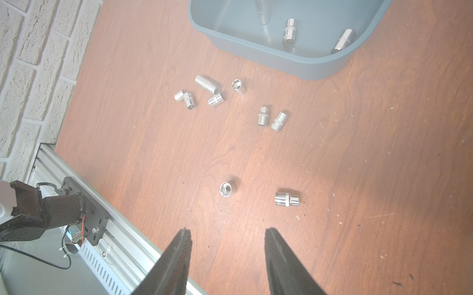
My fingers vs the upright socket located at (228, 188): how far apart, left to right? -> Left by 0.004m
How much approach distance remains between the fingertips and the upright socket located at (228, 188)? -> 0.132m
